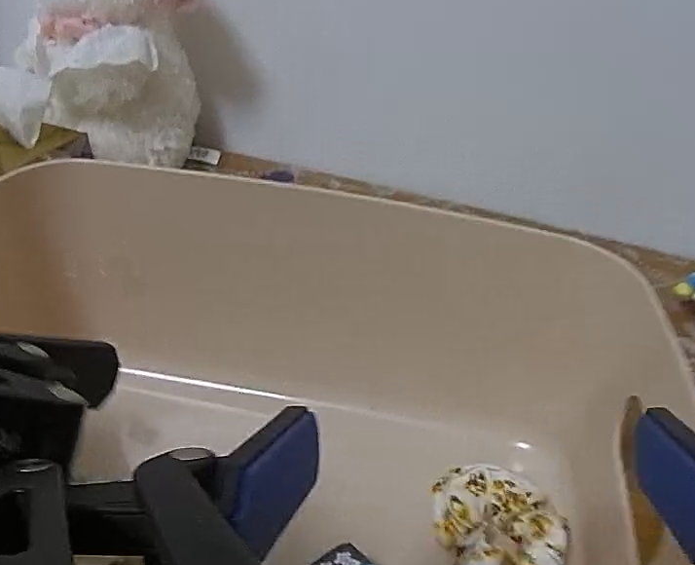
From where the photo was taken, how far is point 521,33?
0.516m

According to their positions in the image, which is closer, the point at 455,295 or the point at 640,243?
the point at 455,295

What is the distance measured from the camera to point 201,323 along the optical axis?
37.2cm

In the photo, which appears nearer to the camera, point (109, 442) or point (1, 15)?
point (109, 442)

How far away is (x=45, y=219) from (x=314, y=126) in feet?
1.034

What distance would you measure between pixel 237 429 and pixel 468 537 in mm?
130

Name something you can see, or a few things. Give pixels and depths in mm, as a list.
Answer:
- beige plastic bin (314, 194): 327 mm
- yellow-flowered scrunchie (503, 531): 288 mm
- white plush lamb (118, 39): 497 mm

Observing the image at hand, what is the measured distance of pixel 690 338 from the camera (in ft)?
1.510

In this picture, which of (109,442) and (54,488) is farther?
(109,442)

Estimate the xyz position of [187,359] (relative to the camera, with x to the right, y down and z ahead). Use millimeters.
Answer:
(-87, 41, 384)

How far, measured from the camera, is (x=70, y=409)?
13.8cm

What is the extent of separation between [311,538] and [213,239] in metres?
0.145

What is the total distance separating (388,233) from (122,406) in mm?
168

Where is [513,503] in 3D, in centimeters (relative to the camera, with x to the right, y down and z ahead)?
(6.9, 9.6, 29.9)

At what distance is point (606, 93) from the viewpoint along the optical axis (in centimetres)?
51.7

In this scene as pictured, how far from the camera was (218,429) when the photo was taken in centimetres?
35.9

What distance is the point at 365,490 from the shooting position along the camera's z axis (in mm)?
333

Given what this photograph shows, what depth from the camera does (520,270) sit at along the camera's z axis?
12.68 inches
